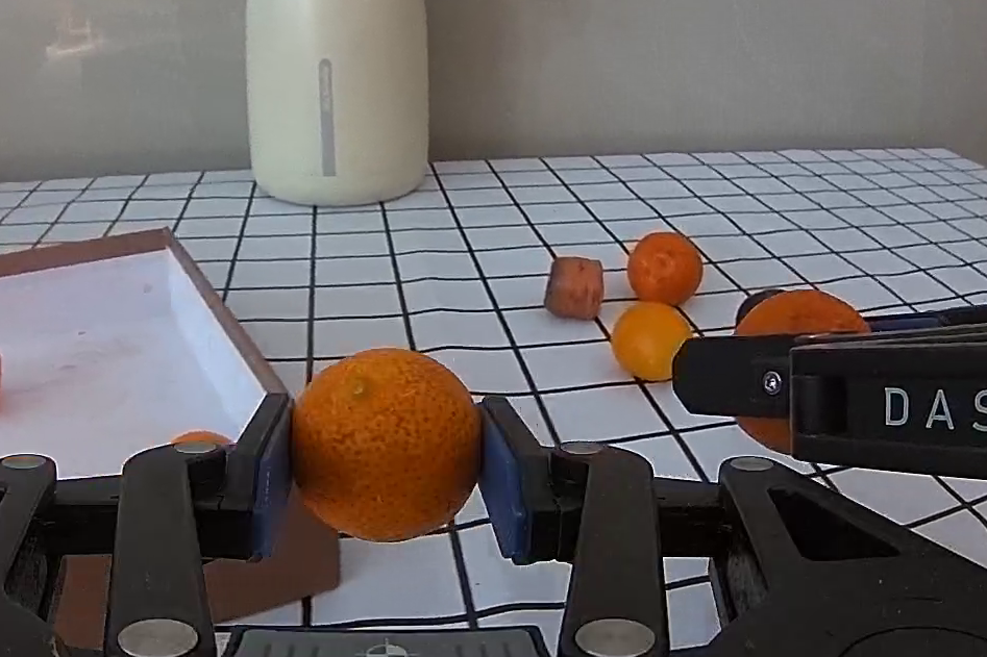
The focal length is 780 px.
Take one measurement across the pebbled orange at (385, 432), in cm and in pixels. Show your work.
Physical size: about 3.5 cm
Opposite edges: (385, 349), (385, 540)
Size in the image = 540 - 349 = 191 px
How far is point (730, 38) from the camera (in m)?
0.662
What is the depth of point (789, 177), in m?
0.599
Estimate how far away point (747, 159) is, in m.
0.645
